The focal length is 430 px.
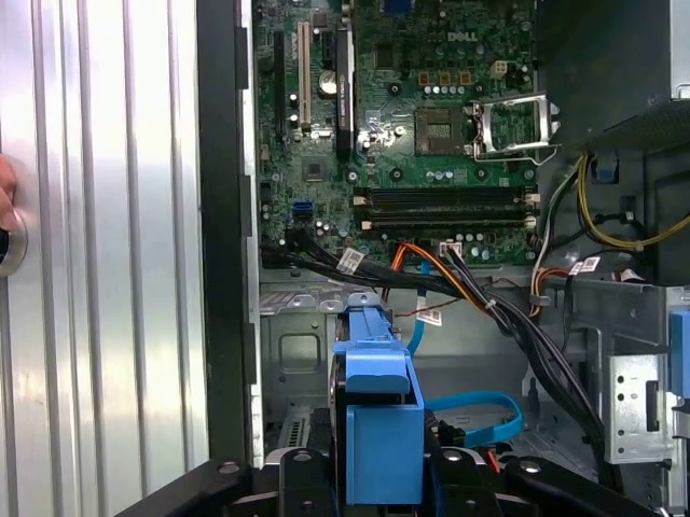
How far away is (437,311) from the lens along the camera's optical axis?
13.22 inches

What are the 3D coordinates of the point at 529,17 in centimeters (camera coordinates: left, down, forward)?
(-16.6, -21.8, 37.5)

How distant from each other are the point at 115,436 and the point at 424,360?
29.1 cm

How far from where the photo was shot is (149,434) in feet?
1.28

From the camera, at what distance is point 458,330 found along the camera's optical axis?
39.6 centimetres

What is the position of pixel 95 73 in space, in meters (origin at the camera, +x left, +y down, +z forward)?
(0.224, -0.172, 0.383)

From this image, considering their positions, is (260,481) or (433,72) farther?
(433,72)

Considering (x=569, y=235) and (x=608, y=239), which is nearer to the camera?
(x=608, y=239)

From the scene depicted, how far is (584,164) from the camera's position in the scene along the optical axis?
36.4cm

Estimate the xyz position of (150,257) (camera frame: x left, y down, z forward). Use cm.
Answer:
(17.4, -0.5, 38.6)

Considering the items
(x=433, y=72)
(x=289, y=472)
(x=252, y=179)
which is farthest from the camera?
(x=433, y=72)

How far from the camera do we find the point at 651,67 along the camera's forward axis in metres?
0.25

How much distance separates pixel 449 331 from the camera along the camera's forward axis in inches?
15.56

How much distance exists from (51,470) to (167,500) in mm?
394

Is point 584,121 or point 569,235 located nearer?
point 584,121

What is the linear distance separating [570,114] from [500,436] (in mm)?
261

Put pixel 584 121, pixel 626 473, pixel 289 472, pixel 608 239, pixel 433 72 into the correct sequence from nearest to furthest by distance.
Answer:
pixel 289 472 < pixel 626 473 < pixel 584 121 < pixel 608 239 < pixel 433 72

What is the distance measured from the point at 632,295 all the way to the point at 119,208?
40.7 cm

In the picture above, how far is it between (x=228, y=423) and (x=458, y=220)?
0.25 m

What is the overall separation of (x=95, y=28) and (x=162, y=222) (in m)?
0.19

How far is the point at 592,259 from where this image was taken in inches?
12.12

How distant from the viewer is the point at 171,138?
0.39 m

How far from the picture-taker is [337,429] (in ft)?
0.40
